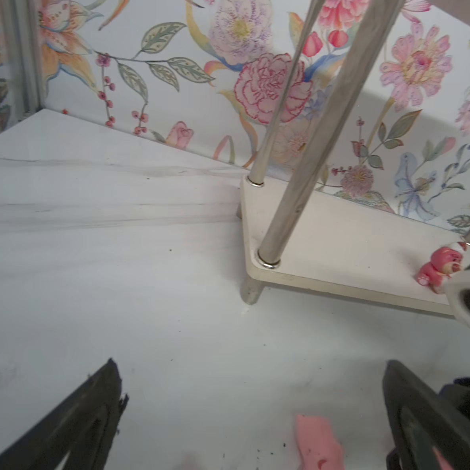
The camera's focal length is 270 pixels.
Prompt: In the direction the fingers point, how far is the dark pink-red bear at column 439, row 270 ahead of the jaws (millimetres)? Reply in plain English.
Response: Ignoring sideways offset, the dark pink-red bear at column 439, row 270 is ahead of the fingertips along the tool axis by 223 millimetres.

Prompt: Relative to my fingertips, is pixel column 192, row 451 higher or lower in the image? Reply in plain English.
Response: Pixel column 192, row 451 is lower in the image.

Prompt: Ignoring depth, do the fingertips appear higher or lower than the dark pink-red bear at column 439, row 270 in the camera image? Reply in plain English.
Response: The fingertips are lower in the camera image.

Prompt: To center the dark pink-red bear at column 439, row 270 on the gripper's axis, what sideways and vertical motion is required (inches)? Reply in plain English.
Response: Aligning the claw with the dark pink-red bear at column 439, row 270 in gripper coordinates takes 9.7 inches to the right and 4.7 inches down.

